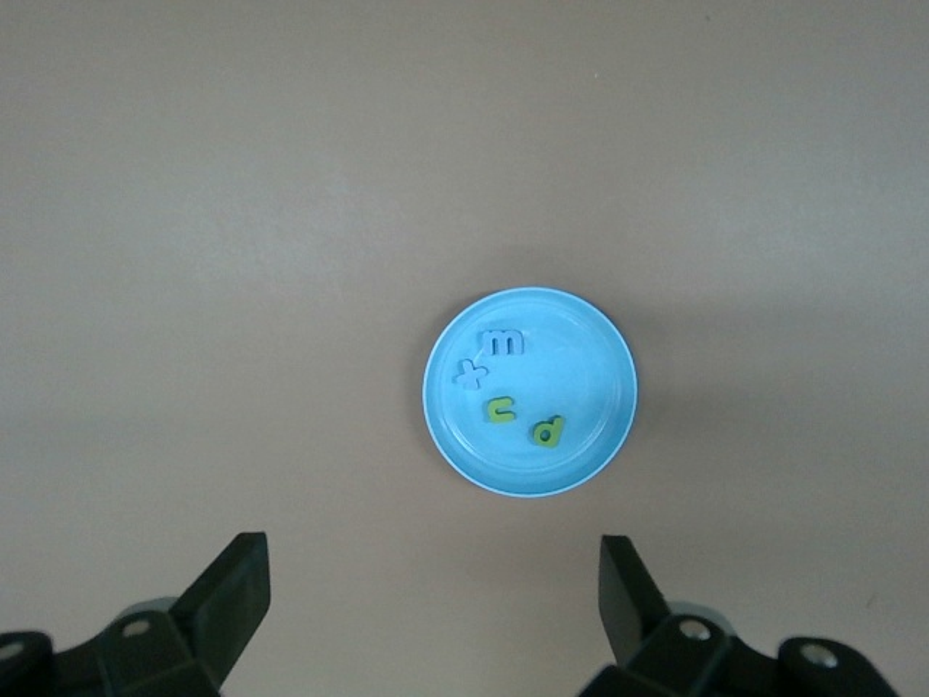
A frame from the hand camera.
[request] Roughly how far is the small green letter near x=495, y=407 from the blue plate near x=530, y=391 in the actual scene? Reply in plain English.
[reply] Roughly 37 millimetres.
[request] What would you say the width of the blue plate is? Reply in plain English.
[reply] It's about 199 millimetres across.
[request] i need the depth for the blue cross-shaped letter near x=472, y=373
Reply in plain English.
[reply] The depth is 538 millimetres.
